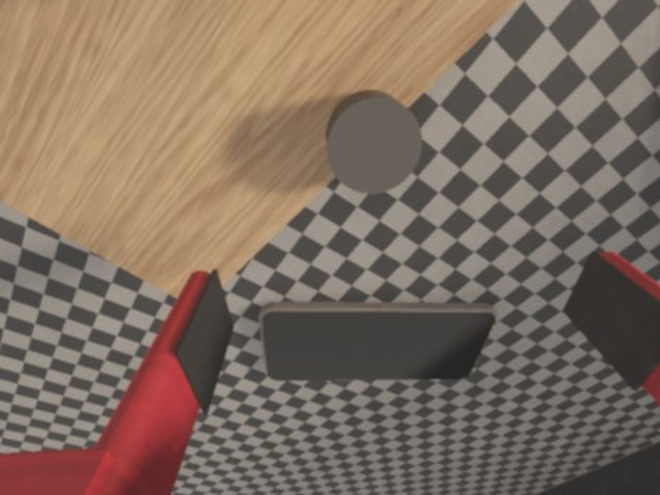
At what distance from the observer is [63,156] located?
148 millimetres

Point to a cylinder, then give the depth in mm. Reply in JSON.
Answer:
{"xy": [372, 141], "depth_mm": 126}

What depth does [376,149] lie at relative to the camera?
5.03 inches

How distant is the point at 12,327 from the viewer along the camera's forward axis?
0.680 ft

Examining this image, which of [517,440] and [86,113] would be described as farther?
[517,440]

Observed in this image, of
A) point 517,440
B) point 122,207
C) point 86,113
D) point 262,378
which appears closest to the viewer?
point 86,113

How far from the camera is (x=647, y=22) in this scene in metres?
0.124

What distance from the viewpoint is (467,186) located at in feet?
0.529

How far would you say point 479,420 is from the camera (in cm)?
29.2

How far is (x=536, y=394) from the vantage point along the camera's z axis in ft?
0.890

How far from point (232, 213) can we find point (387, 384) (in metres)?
0.185

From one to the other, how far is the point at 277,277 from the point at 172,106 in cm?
10.2

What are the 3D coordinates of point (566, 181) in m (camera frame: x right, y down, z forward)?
(0.122, -0.034, 0.161)

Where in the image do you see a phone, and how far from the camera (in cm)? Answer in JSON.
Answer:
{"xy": [373, 340], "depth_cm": 21.3}

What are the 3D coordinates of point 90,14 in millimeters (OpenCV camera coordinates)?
(-88, -86, 119)

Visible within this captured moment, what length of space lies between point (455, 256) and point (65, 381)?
291 millimetres

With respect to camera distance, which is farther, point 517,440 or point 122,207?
point 517,440

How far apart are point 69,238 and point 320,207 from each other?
0.442 feet

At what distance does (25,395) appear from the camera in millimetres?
248
